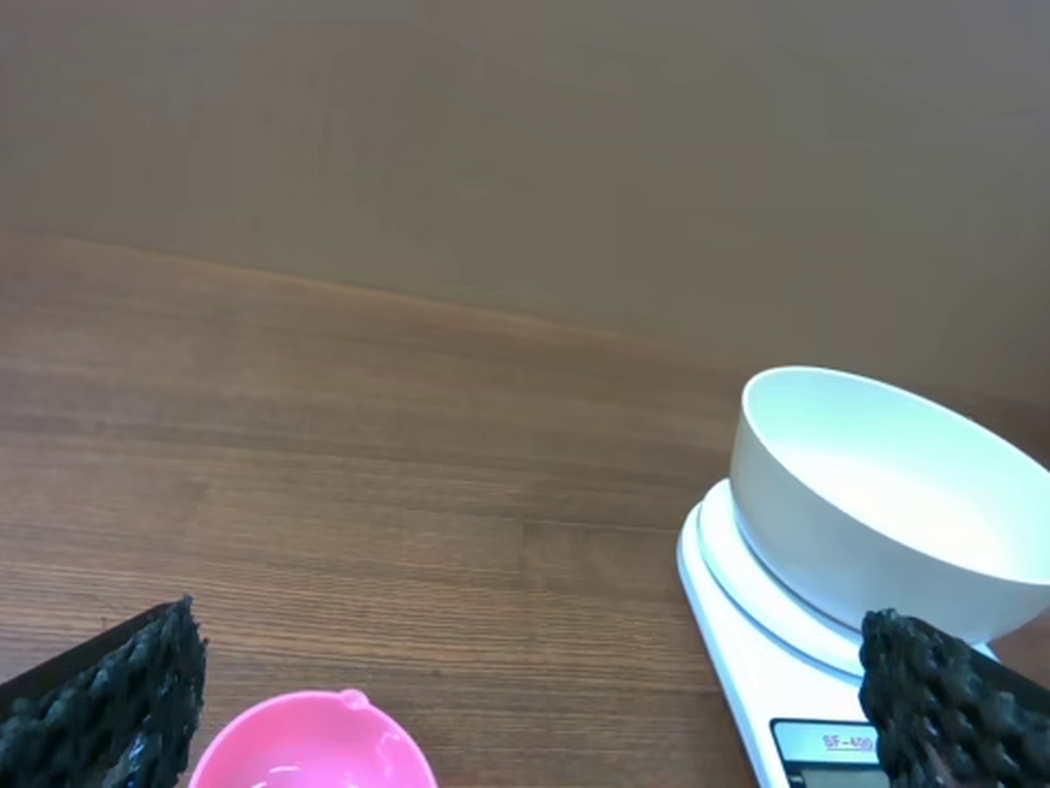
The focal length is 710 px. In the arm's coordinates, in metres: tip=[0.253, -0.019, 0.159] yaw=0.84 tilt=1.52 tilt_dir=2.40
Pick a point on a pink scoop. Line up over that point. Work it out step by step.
Pink scoop: pixel (311, 740)
Spot straight below the gripper: below the picture
Gap right in the picture ≈ -0.043 m
Gap up in the picture ≈ 0.077 m
Picture right, in the arm's axes = (cos(yaw), sin(yaw)) = (cos(0.84), sin(0.84)) = (0.667, 0.745)
Picture up, in the arm's axes = (-sin(yaw), cos(yaw)) = (-0.745, 0.667)
Move = gap right · picture right + gap up · picture up = -0.043 · (0.667, 0.745) + 0.077 · (-0.745, 0.667) = (-0.086, 0.019) m
Goal = tip + move = (0.253, -0.019) + (-0.086, 0.019) = (0.167, 0.000) m
Length of the move = √((-0.086)² + 0.019²) = 0.088 m
Lined up to begin with (within 0.02 m)? 0.088 ≥ 0.02, so no
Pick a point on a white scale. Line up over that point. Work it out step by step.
White scale: pixel (782, 653)
Spot straight below the gripper: below the picture
Gap right in the picture ≈ 0.141 m
Gap up in the picture ≈ 0.152 m
Picture right, in the arm's axes = (cos(yaw), sin(yaw)) = (cos(0.84), sin(0.84)) = (0.667, 0.745)
Picture up, in the arm's axes = (-sin(yaw), cos(yaw)) = (-0.745, 0.667)
Move = gap right · picture right + gap up · picture up = 0.141 · (0.667, 0.745) + 0.152 · (-0.745, 0.667) = (-0.019, 0.206) m
Goal = tip + move = (0.253, -0.019) + (-0.019, 0.206) = (0.234, 0.187) m
Length of the move = √((-0.019)² + 0.206²) = 0.207 m
Lined up to begin with (within 0.02 m)? 0.207 ≥ 0.02, so no
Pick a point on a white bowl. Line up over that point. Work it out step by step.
White bowl: pixel (904, 515)
Spot straight below the gripper: below the picture
Gap right in the picture ≈ 0.233 m
Gap up in the picture ≈ 0.246 m
Picture right, in the arm's axes = (cos(yaw), sin(yaw)) = (cos(0.84), sin(0.84)) = (0.667, 0.745)
Picture up, in the arm's axes = (-sin(yaw), cos(yaw)) = (-0.745, 0.667)
Move = gap right · picture right + gap up · picture up = 0.233 · (0.667, 0.745) + 0.246 · (-0.745, 0.667) = (-0.028, 0.338) m
Goal = tip + move = (0.253, -0.019) + (-0.028, 0.338) = (0.225, 0.319) m
Length of the move = √((-0.028)² + 0.338²) = 0.339 m
Lined up to begin with (within 0.02 m)? 0.339 ≥ 0.02, so no
